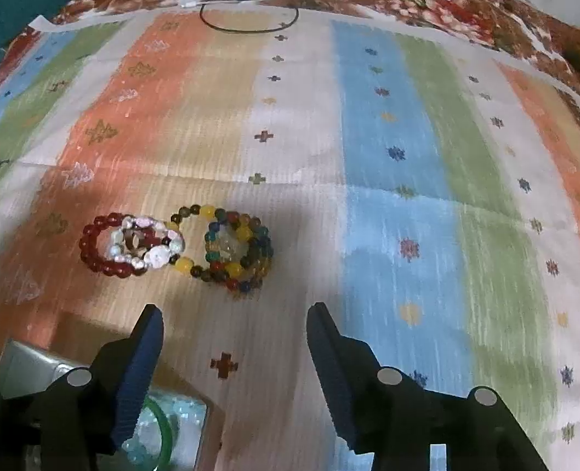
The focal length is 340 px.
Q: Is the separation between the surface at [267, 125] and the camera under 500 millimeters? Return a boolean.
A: true
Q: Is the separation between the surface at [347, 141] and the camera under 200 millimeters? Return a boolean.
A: false
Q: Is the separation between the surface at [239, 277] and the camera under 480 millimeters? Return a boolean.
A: true
